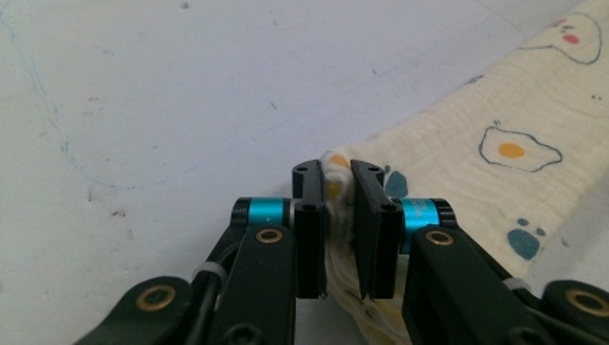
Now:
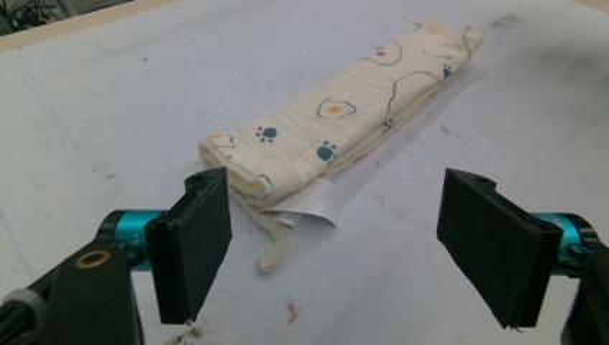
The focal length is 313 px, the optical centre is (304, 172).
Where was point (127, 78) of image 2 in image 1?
[158, 32]
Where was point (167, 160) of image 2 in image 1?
[213, 192]
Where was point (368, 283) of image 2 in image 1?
out of view
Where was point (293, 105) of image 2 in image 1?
[437, 124]
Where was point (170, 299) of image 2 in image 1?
on the gripper
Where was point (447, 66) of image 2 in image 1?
out of view
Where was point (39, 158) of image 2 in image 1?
[2, 160]
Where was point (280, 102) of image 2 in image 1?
[396, 106]
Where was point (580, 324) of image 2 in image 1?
on the gripper
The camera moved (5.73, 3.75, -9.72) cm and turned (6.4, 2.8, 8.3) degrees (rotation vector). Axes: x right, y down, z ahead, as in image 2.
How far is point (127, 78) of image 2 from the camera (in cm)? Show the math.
Same point in image 1: (158, 32)
Lens distortion: small
Corrected for the turn = (158, 32) rotated by (-6.4, -2.8, -8.3) degrees = (129, 92)
Disparity in y = 92 - 78 = 14 px
Pixels from centre = 92 - 172 = -80 px
Depth = (focal length * move down - pixels from centre * move ahead) / disparity = (313 * 3.75 - (-80) * (-9.72)) / 14 = (1173.75 - 777.6) / 14 = 396.15 / 14 = 28.3 cm
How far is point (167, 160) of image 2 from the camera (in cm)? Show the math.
Same point in image 1: (213, 192)
Lens distortion: small
Corrected for the turn = (213, 192) rotated by (-6.4, -2.8, -8.3) degrees = (201, 243)
Disparity in y = 243 - 160 = 83 px
Pixels from centre = 243 - 172 = 71 px
Depth = (focal length * move down - pixels from centre * move ahead) / disparity = (313 * 3.75 - 71 * (-9.72)) / 83 = (1173.75 - (-690.12)) / 83 = 1863.87 / 83 = 22.5 cm
